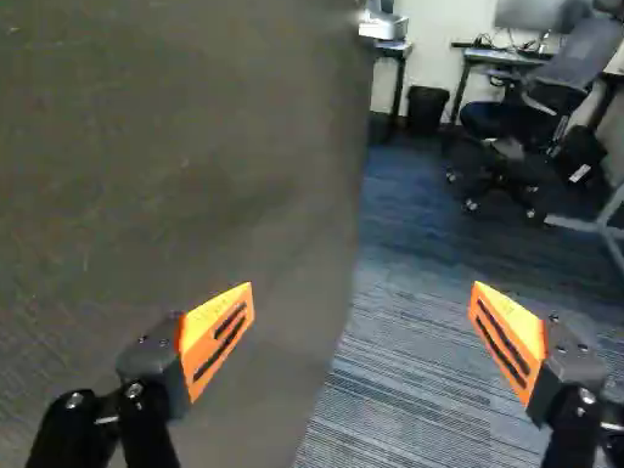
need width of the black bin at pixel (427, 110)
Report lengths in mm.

about 312 mm

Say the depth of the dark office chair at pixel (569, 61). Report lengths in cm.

about 157.1 cm

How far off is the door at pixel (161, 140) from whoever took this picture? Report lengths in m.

about 0.189 m

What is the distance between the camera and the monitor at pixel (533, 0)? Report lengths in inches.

about 83.2 in

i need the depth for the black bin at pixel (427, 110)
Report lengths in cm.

about 265.2 cm

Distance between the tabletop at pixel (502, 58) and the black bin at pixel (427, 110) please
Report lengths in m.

about 0.722 m

